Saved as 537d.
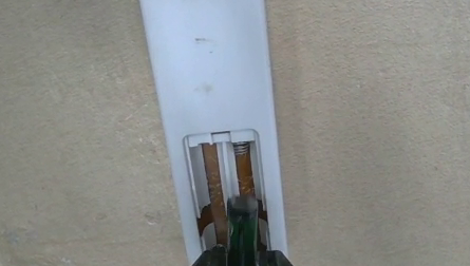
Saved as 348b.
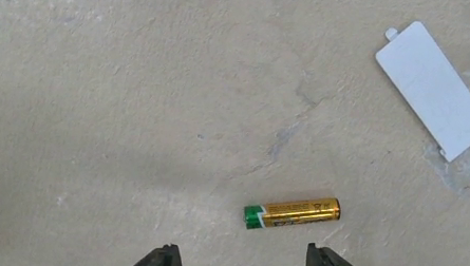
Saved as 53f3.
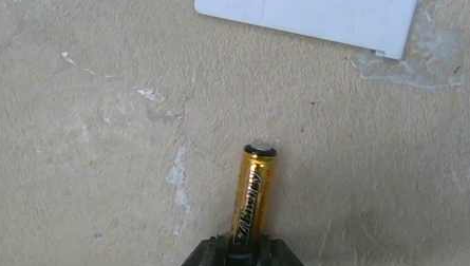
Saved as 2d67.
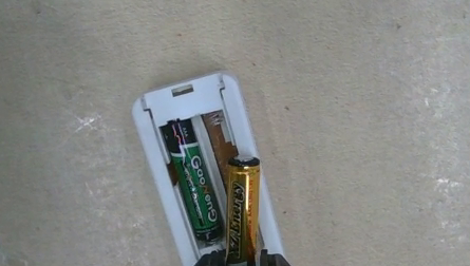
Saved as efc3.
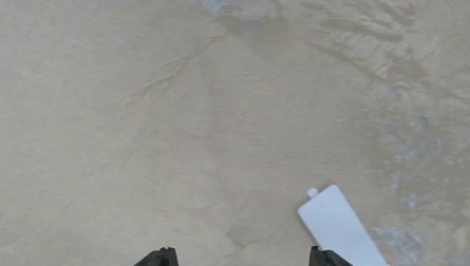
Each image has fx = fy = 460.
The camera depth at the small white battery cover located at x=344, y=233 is 22.8 cm.
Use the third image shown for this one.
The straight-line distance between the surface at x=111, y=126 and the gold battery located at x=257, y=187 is 5.1 cm.
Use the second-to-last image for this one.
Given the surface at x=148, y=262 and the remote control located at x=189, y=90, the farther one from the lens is the surface at x=148, y=262.
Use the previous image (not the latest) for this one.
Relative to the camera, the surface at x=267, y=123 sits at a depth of 16.9 cm.
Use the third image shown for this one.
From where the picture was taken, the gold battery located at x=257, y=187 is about 14.1 cm away.
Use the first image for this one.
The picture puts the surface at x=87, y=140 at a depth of 16.9 cm.
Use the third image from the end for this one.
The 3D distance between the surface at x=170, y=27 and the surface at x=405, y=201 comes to 9.1 cm.
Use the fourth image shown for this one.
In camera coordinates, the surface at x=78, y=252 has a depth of 17.9 cm.
